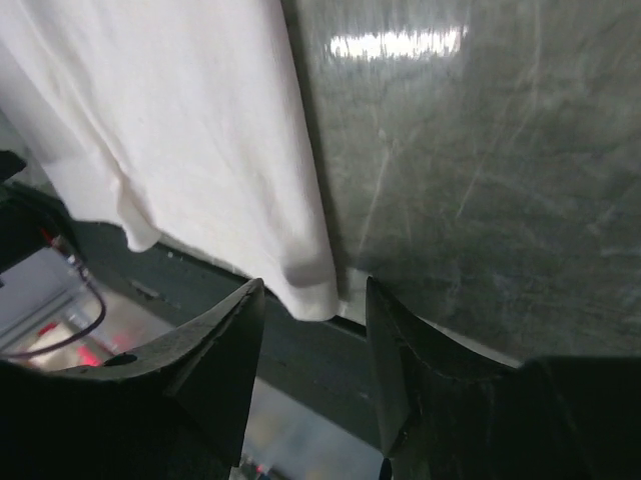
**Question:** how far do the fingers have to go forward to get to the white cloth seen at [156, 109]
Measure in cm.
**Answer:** Looks like 6.1 centimetres.

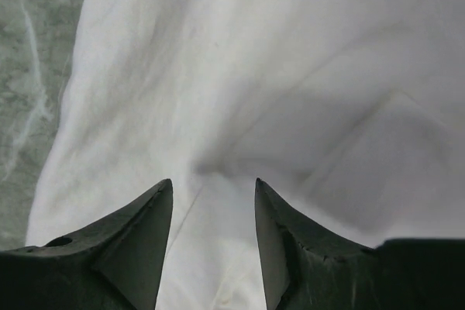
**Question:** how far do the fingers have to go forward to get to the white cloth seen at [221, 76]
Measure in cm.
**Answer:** Looks like 4.4 centimetres.

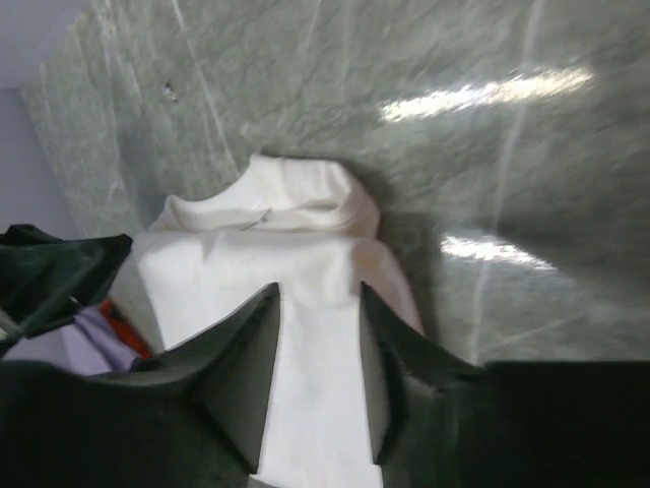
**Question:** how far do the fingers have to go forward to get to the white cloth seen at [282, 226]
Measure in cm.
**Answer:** Looks like 7.4 centimetres.

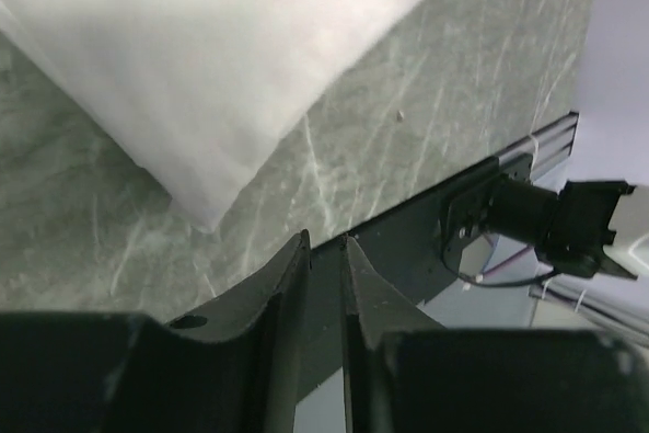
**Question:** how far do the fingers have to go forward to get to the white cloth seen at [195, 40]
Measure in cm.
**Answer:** Looks like 8.4 centimetres.

